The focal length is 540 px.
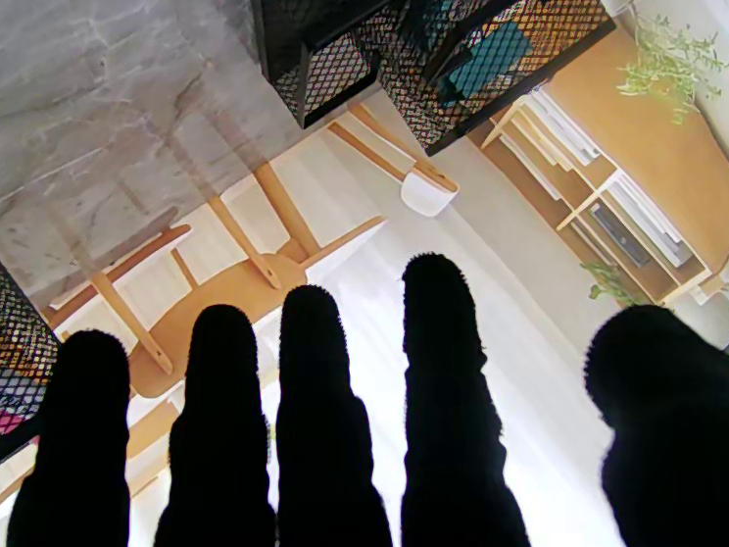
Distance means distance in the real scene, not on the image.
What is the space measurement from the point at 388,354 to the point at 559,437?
0.165 m

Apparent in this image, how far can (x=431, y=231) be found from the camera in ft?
1.679

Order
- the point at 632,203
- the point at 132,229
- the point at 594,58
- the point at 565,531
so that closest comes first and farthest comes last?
the point at 132,229 < the point at 565,531 < the point at 632,203 < the point at 594,58

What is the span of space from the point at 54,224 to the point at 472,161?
1.258 ft

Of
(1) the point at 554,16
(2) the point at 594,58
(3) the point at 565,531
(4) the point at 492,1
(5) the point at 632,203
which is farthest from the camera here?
(2) the point at 594,58

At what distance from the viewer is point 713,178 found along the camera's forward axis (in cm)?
60.3

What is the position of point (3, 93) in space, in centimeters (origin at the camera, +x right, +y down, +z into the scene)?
(-11.9, -5.9, 17.0)

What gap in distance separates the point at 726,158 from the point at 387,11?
569 mm

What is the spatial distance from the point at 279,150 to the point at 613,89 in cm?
38.3

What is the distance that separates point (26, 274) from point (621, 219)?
1.721 feet

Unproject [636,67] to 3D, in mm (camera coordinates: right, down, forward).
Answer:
(312, -237, 618)

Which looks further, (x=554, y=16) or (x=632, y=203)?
(x=632, y=203)

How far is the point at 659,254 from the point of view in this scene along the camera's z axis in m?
0.540

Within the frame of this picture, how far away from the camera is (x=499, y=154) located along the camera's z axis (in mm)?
545

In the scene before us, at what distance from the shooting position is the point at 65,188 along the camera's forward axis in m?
0.267

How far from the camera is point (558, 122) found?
0.567m

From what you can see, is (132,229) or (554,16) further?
(132,229)

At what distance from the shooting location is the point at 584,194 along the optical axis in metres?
0.545

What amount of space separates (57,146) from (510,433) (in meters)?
0.403

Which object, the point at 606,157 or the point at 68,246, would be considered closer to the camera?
the point at 68,246

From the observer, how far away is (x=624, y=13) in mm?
635

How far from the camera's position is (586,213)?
1.771ft

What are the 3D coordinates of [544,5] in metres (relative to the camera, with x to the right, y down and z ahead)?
(0.088, -0.131, 0.261)
